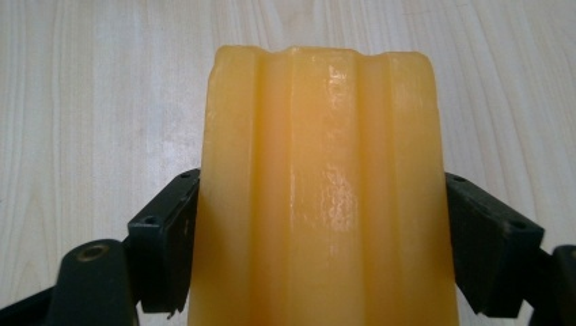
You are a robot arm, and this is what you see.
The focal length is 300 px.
[INFO] the spot at pixel (37, 41) depth from viewpoint: 20.5 cm
[INFO] the spot at pixel (83, 42) depth from viewpoint: 20.4 cm
[INFO] distance the spot at pixel (364, 61) to the spot at pixel (484, 22): 17.2 cm
